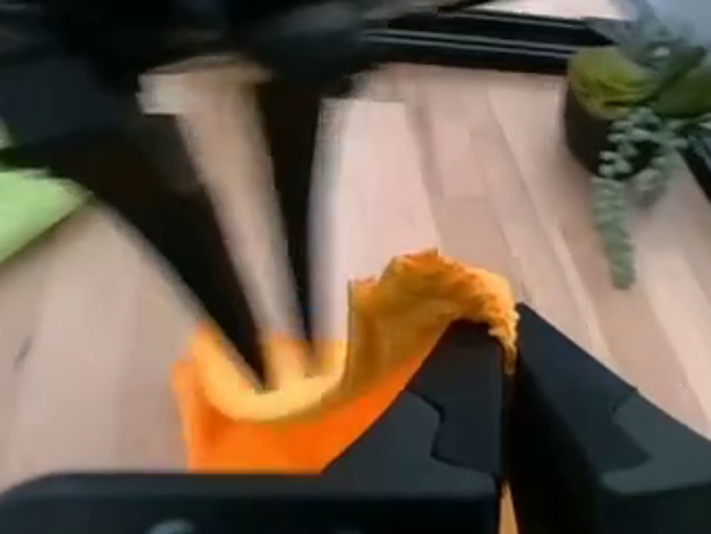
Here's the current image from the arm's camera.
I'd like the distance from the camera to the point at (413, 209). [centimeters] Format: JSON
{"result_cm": 47.7}
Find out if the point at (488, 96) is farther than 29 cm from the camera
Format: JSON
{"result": true}
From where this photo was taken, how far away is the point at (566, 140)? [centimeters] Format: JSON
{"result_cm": 53.7}
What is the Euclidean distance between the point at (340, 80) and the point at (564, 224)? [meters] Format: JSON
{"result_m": 0.376}
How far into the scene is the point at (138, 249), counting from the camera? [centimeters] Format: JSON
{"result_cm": 42.1}
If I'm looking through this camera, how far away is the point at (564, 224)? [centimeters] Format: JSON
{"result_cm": 48.9}
